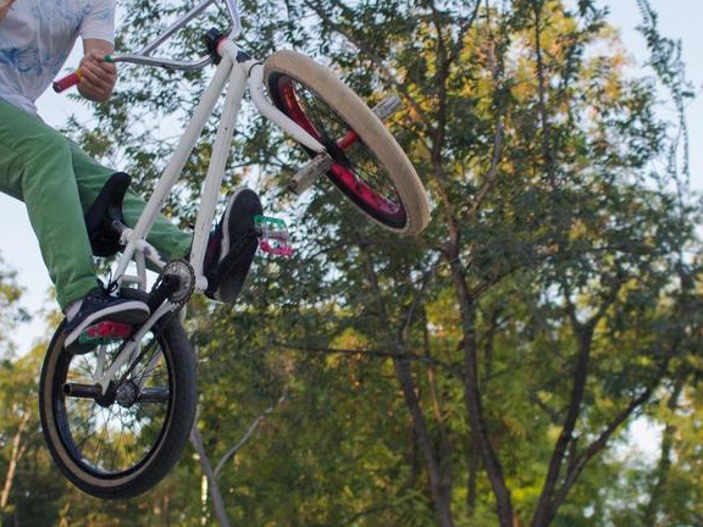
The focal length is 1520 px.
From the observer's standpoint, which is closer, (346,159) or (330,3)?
(346,159)

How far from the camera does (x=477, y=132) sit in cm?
1534

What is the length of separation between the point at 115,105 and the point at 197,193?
4.54 ft

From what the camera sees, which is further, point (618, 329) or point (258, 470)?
point (258, 470)

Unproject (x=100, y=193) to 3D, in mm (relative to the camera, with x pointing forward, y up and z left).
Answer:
(5667, 261, 935)

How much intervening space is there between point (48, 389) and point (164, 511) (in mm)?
33261

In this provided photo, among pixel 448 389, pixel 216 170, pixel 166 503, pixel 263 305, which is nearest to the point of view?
pixel 216 170

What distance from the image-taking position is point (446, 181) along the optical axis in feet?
49.8

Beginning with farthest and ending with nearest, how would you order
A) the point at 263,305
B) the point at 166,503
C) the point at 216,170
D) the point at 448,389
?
the point at 166,503 → the point at 448,389 → the point at 263,305 → the point at 216,170

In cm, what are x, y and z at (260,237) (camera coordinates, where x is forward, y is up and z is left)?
(529, 9, 32)

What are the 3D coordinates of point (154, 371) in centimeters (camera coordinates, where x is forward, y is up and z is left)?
(545, -39, 71)

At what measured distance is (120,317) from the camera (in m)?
5.29

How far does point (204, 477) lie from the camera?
3211cm

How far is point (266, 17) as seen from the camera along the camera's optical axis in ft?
49.7

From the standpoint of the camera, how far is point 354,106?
4.91 meters

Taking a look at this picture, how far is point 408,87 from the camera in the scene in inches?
610

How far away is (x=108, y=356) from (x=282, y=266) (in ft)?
28.1

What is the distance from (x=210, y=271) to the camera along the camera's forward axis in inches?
210

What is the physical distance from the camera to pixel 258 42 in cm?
1453

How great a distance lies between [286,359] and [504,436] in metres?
13.5

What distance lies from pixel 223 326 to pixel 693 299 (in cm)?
476

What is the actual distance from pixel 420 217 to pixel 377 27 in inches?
407

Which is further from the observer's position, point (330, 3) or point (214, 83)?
point (330, 3)
